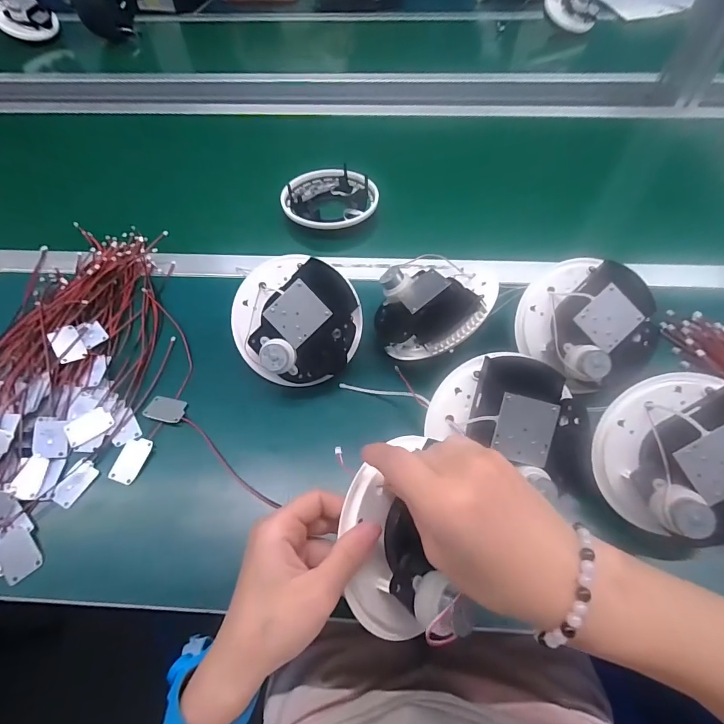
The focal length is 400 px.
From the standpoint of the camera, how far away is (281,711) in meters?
0.38

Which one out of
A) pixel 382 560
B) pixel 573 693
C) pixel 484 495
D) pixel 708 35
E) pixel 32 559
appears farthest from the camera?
pixel 708 35

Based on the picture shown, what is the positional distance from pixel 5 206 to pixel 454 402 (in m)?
1.51

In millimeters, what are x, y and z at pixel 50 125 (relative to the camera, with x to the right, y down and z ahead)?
(-712, -541, 911)

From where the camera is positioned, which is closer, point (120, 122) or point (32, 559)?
point (32, 559)

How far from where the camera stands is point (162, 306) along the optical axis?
0.46 metres

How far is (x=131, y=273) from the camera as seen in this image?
0.49 metres

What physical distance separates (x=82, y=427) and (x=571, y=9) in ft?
4.15

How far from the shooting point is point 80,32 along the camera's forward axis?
3.476 feet

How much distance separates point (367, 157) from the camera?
112.7cm

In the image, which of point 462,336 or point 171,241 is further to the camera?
point 171,241

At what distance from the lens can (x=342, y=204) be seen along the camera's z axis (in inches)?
22.42

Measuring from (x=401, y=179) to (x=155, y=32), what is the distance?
0.84 meters

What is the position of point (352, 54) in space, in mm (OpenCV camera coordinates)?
(-33, -1122, 1455)

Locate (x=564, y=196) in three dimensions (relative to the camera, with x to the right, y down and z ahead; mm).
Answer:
(512, -419, 1005)

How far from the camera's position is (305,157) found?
1114 mm

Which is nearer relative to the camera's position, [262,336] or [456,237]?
[262,336]

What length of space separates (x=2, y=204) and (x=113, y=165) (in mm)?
467

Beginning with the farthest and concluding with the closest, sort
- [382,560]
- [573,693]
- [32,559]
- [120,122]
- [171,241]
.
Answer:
[171,241], [120,122], [573,693], [32,559], [382,560]

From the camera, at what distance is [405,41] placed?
1393mm

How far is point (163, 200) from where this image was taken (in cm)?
105.4

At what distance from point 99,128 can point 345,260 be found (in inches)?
32.91

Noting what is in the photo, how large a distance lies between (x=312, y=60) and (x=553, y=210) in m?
1.08
